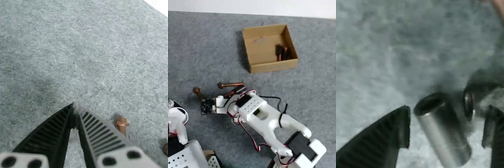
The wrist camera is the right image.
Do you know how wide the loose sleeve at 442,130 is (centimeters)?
1.7 cm
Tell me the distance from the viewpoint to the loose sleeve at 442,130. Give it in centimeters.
12.2 cm
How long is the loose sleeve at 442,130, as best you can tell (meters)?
0.039 m
